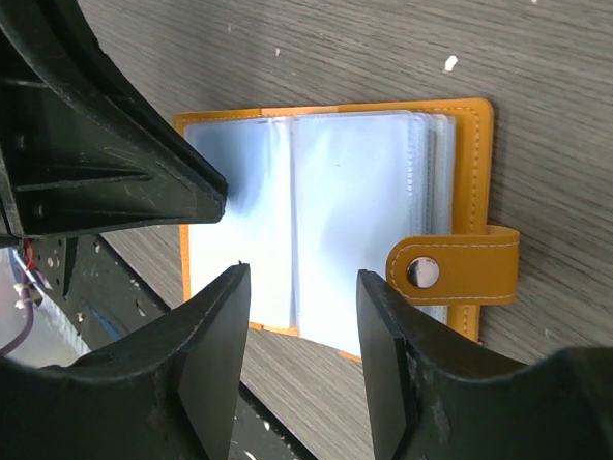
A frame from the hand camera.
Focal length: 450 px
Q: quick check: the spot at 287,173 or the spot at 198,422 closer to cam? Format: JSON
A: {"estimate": "spot at 198,422"}
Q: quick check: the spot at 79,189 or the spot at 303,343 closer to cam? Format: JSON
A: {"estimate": "spot at 79,189"}
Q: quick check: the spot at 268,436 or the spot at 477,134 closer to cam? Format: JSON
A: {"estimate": "spot at 477,134"}
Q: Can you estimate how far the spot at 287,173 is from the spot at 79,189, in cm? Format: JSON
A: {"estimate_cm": 8.4}
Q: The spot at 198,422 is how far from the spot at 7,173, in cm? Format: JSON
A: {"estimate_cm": 12.2}
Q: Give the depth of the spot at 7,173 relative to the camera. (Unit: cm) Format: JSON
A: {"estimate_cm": 15.4}
